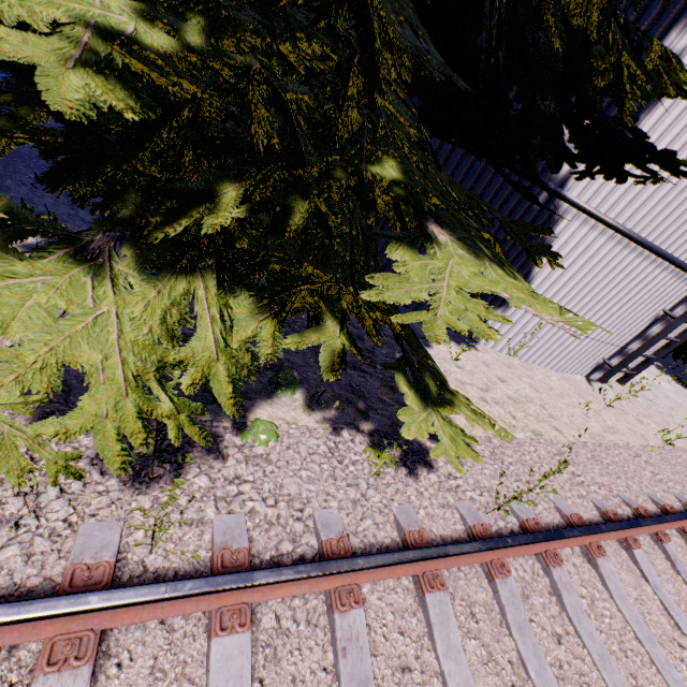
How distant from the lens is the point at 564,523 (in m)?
3.92

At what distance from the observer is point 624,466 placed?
557 centimetres

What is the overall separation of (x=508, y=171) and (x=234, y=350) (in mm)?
4884

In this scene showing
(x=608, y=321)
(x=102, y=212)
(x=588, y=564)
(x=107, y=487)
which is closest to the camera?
(x=107, y=487)

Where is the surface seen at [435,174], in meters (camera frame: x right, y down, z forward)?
(0.89, -1.63, 3.31)

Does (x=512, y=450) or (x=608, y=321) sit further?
(x=608, y=321)

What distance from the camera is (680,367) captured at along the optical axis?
13117 mm

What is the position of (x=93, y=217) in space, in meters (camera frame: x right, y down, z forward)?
(-3.30, -1.67, 4.54)

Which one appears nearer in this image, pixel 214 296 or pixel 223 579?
pixel 223 579

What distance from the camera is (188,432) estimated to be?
1964mm

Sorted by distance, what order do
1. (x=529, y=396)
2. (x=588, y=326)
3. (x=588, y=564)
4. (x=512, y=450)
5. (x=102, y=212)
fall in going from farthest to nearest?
(x=529, y=396)
(x=512, y=450)
(x=588, y=564)
(x=102, y=212)
(x=588, y=326)

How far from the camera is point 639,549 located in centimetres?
404

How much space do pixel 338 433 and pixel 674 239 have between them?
250 inches

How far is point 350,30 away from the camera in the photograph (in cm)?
307

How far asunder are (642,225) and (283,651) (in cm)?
707

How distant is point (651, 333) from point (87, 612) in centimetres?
986

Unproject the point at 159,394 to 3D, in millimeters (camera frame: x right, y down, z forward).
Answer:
(-1043, 289, 1945)

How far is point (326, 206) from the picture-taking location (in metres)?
2.08

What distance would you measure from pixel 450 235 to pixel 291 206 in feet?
3.53

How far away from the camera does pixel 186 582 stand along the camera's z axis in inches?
74.4

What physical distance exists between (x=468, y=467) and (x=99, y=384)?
3.72 meters

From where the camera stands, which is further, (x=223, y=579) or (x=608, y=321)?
(x=608, y=321)

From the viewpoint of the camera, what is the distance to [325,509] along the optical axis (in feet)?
9.24
